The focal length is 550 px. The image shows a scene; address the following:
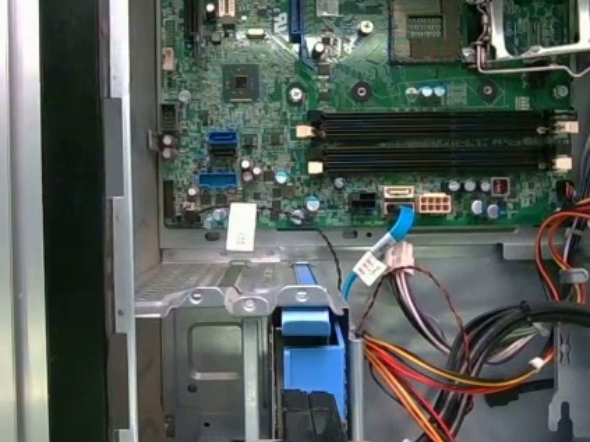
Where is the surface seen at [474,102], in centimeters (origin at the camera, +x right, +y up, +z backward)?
(10.6, 7.0, -32.7)

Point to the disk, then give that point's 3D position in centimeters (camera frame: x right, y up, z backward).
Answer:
(308, 347), at (0.5, -4.3, -19.1)

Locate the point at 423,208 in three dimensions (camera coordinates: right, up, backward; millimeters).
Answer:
(74, 7, -321)

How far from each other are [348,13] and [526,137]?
127 mm

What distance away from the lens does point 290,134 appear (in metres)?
0.32

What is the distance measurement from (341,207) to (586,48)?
16.0cm

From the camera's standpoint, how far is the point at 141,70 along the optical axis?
29.0cm

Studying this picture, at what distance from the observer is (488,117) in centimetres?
32.3

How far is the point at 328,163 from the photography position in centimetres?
31.9

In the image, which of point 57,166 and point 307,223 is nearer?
point 57,166

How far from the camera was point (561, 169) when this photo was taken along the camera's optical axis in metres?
0.32

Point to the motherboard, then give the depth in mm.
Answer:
(385, 42), 323 mm

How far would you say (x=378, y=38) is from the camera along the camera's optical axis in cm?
32.3

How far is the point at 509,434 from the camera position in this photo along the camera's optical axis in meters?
0.35

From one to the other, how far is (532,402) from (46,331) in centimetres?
30.0

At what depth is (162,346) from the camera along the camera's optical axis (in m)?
0.34

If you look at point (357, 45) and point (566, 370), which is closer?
point (566, 370)

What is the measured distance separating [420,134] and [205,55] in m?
0.13

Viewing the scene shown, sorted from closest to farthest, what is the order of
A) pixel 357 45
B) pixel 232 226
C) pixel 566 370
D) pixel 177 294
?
pixel 177 294 < pixel 232 226 < pixel 566 370 < pixel 357 45
